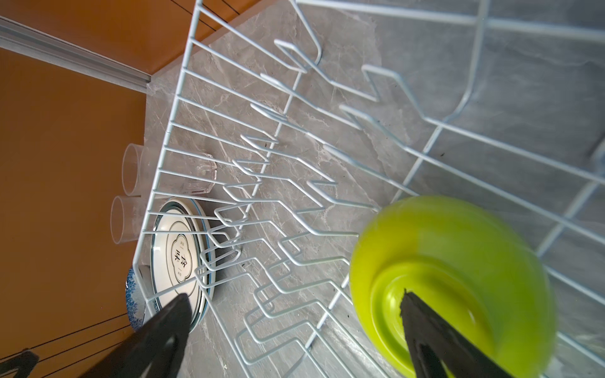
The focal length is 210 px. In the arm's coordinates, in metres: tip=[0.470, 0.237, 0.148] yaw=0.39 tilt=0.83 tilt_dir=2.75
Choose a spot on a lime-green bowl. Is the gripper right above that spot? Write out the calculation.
Lime-green bowl: at (451, 261)
Where the gripper would land: (350, 268)
Gap right in the image ≈ 0.057 m
Gap up in the image ≈ 0.015 m
Image right, in the arm's axes = (cos(yaw), sin(yaw)) = (cos(0.39), sin(0.39)) = (0.925, 0.380)
Image up, in the arm's axes = (-sin(yaw), cos(yaw)) = (-0.380, 0.925)
Move = gap right × image right + gap up × image up = 0.057 × (0.925, 0.380) + 0.015 × (-0.380, 0.925) = (0.047, 0.036) m
Target = tip + move = (0.470, 0.237) + (0.047, 0.036) = (0.517, 0.273) m
Length of the move = √(0.047² + 0.036²) = 0.059 m
Lined up (within 0.02 m)? 0.059 ≥ 0.02, so no
